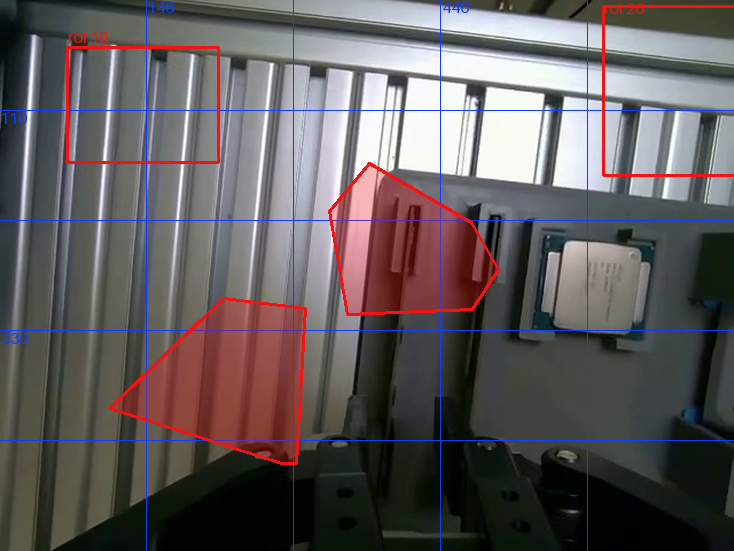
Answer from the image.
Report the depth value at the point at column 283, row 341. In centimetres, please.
roughly 23.4 cm

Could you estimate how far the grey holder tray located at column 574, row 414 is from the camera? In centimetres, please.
roughly 22.6 cm

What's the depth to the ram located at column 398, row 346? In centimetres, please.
roughly 22.0 cm

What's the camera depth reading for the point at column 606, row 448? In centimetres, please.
roughly 22.7 cm

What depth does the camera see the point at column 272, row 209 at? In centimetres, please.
roughly 22.9 cm

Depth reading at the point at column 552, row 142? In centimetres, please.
roughly 22.9 cm

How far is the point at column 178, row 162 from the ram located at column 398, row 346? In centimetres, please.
roughly 14.4 cm

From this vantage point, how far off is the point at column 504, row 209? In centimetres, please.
roughly 20.1 cm

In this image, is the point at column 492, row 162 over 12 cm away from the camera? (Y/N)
Y

